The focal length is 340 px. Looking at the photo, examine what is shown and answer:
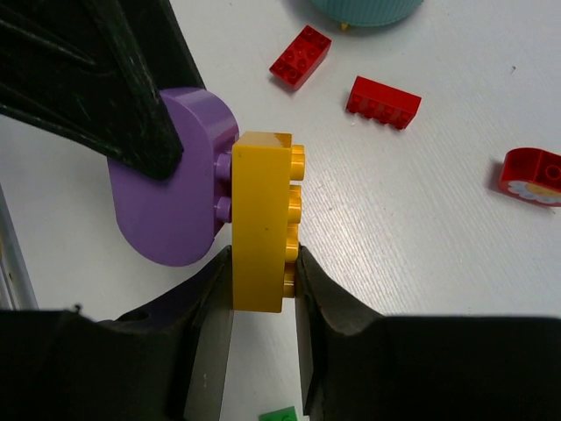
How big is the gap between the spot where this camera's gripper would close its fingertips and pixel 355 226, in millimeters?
194

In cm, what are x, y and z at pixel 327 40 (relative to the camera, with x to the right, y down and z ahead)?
(4.7, -17.6, 34.3)

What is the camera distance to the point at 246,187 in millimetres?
115

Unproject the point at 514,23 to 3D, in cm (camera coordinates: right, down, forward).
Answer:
(24.8, -20.4, 36.0)

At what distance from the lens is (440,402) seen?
0.097ft

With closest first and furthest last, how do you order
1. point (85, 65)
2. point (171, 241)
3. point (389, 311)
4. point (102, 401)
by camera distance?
point (102, 401), point (85, 65), point (171, 241), point (389, 311)

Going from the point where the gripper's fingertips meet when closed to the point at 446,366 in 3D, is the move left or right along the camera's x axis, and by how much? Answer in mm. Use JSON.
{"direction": "right", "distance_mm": 22}

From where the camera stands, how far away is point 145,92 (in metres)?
0.101

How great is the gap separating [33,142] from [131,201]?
1.028ft

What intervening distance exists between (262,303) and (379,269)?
213 millimetres

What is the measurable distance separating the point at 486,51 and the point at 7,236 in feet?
1.716

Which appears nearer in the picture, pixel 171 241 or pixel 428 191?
pixel 171 241

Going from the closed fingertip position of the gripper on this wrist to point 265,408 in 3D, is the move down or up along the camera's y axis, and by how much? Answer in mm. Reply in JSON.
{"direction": "down", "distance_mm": 153}

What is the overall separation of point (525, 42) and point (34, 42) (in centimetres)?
43.8

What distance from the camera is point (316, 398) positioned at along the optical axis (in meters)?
0.068

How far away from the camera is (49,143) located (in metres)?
0.353

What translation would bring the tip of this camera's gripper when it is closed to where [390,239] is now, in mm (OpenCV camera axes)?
(110, 6, 175)

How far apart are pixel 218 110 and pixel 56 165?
1.011ft

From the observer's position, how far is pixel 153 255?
13.5 centimetres

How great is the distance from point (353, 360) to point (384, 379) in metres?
0.012

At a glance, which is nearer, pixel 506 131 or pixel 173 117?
pixel 173 117

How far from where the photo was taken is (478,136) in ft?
1.113

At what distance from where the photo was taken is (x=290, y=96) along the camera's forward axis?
0.354 metres

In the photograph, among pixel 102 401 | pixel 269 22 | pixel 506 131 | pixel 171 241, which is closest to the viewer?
pixel 102 401

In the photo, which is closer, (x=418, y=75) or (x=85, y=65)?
(x=85, y=65)

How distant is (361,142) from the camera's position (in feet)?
1.123

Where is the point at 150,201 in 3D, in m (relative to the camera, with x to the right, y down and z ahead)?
(-0.047, -0.005, 0.124)
